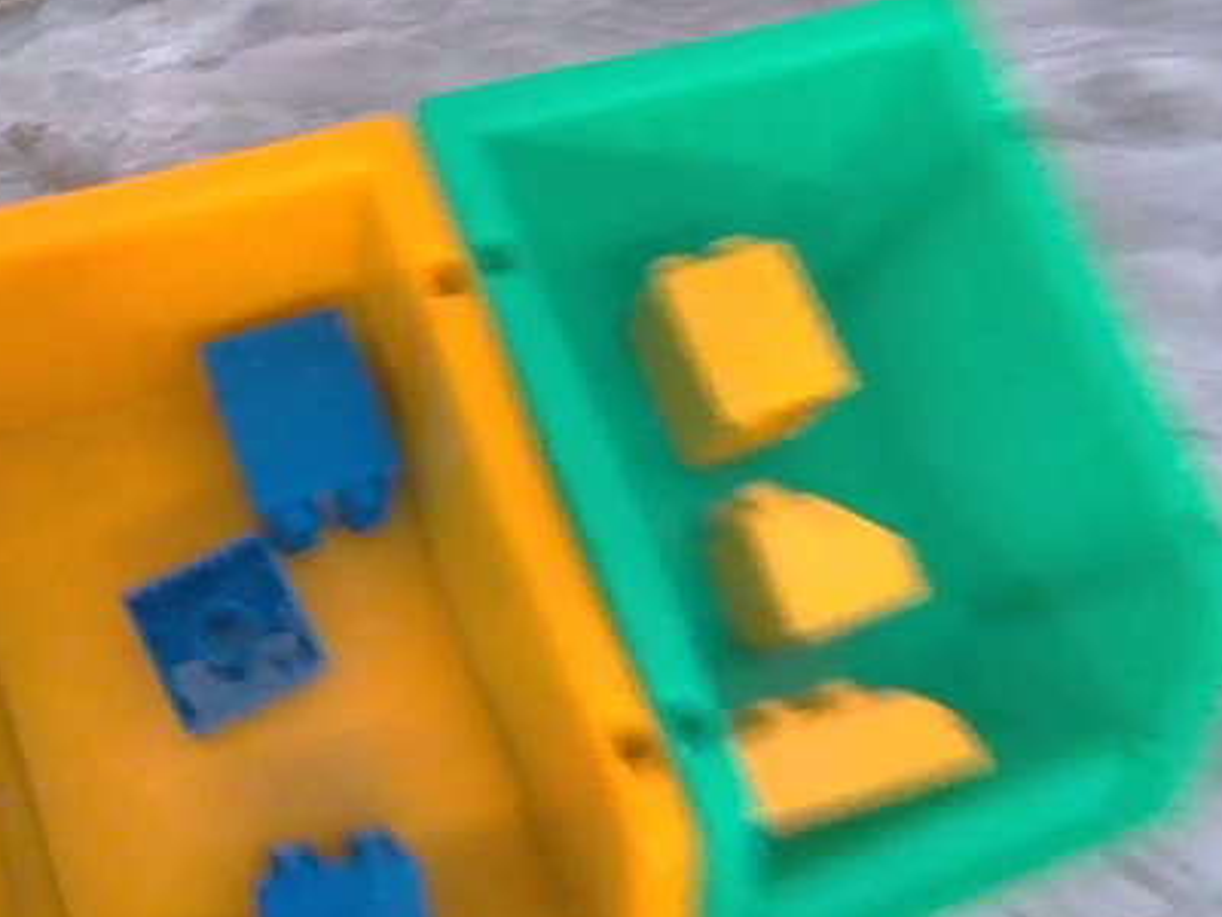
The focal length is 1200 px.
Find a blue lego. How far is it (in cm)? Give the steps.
Position in the image: (310, 432)
Endpoints: (273, 324), (339, 524)
Apparent size = √((339 − 273)² + (524 − 324)²) = 211 px
True size ≈ 4.5 cm
Depth = focal length × true size / apparent size = 1200 × 4.5 / 211 = 25.6 cm
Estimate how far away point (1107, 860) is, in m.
0.289
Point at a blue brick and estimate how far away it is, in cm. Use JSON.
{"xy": [337, 915], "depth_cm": 22.6}
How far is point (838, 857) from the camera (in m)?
0.236
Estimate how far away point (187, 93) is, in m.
0.299
